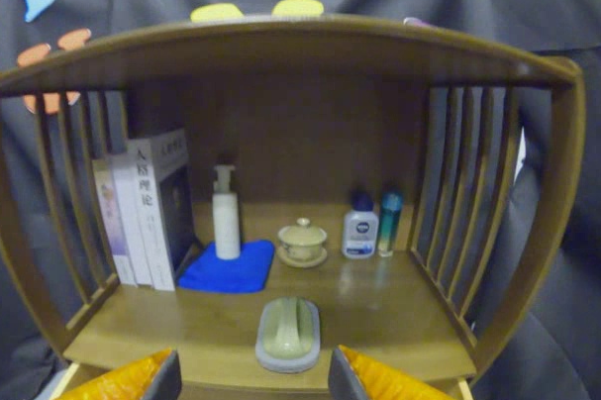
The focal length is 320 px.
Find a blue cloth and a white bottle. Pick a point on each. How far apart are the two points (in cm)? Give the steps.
Blue cloth: at (213, 275), depth ≈ 50.5 cm
White bottle: at (358, 221), depth ≈ 54.3 cm
Difference in the image plane ≈ 26.8 cm
Depth difference = 54.3 - 50.5 = 3.8 cm
Total distance = √(difference in the image plane² + depth difference²) = √(26.8² + 3.8²) = 27.1 cm
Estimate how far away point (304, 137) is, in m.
0.527
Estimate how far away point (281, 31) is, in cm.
20.5
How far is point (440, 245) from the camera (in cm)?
46.3
